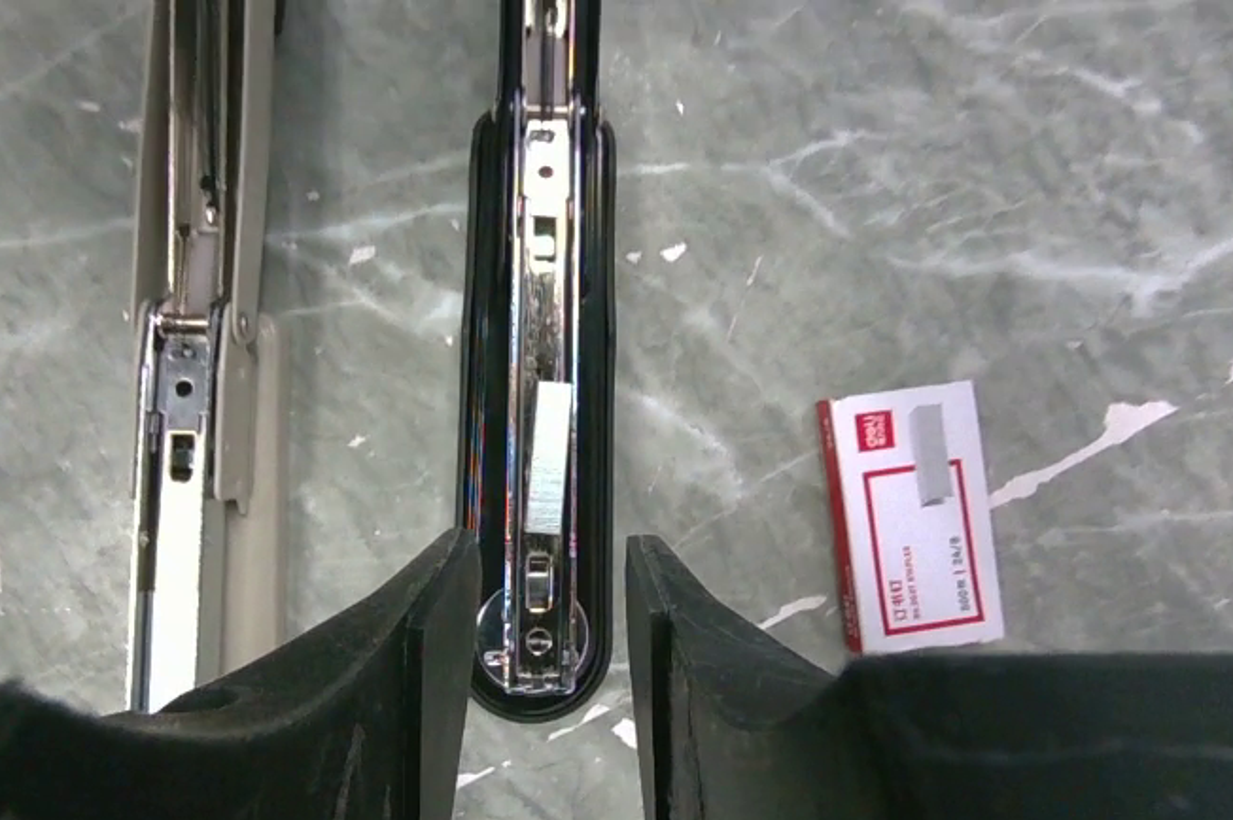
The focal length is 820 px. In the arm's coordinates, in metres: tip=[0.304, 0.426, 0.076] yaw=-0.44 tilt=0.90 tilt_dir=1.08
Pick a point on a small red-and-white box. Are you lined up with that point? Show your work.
Small red-and-white box: pixel (901, 435)
Where the gripper would land if lowered vertically: (548, 534)
Offset right in the picture ≈ 0.090 m
Offset up in the picture ≈ 0.024 m
Picture right, in the arm's axes = (cos(yaw), sin(yaw)) = (cos(-0.44), sin(-0.44)) = (0.905, -0.426)
Picture up, in the arm's axes = (-sin(yaw), cos(yaw)) = (0.426, 0.905)
Move = offset right × picture right + offset up × picture up = 0.090 × (0.905, -0.426) + 0.024 × (0.426, 0.905) = (0.092, -0.017) m
New position = tip + move = (0.304, 0.426) + (0.092, -0.017) = (0.396, 0.409) m
Length of the move = √(0.092² + (-0.017)²) = 0.094 m
Lined up (within 0.02 m)? 0.094 ≥ 0.02, so no
